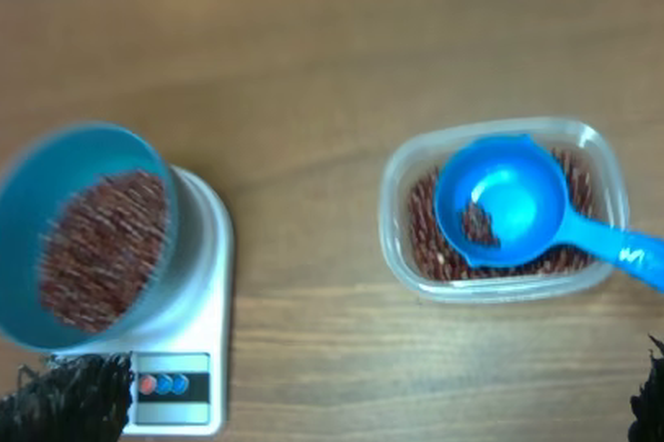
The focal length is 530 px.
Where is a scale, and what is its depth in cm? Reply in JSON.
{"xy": [177, 344], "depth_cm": 42.4}
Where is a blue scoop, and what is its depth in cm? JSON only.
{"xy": [503, 175], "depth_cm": 39.3}
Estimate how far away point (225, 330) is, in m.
0.43
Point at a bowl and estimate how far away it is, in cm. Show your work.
Pixel: (93, 150)
Endpoints: (60, 350), (92, 122)
Size in pixels = sqrt((92 - 60)^2 + (350 - 122)^2) = 230 px
Real size ≈ 16.6 cm
Depth = focal length * real size / size in pixels = 530 * 16.6 / 230 = 38.3 cm
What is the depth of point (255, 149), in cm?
48.4
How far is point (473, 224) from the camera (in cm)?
39.3
